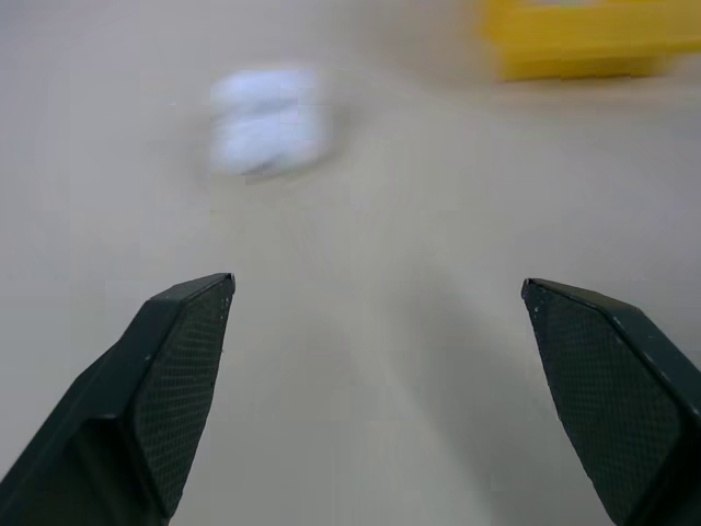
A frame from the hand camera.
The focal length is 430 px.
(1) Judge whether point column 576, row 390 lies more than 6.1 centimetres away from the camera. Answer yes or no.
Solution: yes
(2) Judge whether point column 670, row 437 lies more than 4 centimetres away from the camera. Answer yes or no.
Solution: yes
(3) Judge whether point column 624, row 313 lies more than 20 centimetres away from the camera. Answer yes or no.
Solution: no
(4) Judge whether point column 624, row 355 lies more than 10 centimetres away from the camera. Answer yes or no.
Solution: no
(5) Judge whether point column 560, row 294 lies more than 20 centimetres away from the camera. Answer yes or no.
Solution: no
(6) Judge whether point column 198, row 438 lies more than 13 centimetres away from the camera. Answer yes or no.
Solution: no
